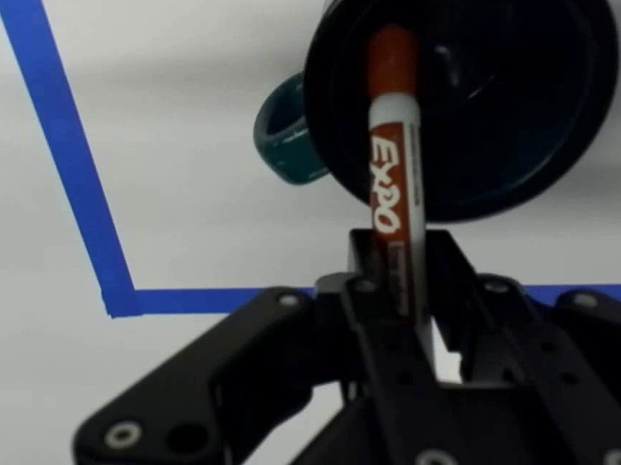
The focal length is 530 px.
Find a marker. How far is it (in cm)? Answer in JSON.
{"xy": [399, 218], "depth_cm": 15.9}
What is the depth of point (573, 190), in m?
0.295
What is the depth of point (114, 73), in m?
0.270
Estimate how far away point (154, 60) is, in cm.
26.5
